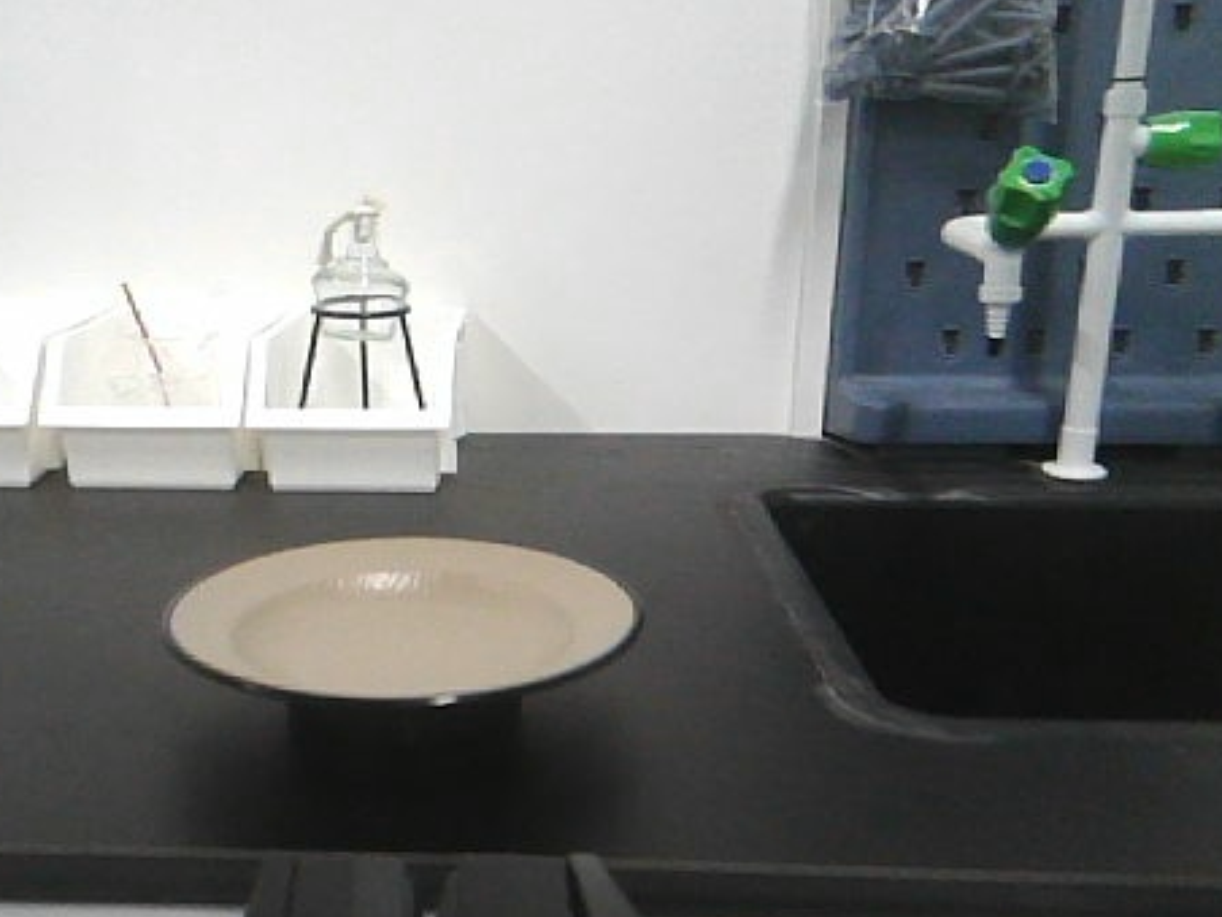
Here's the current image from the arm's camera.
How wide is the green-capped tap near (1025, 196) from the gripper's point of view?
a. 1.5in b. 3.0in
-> a. 1.5in
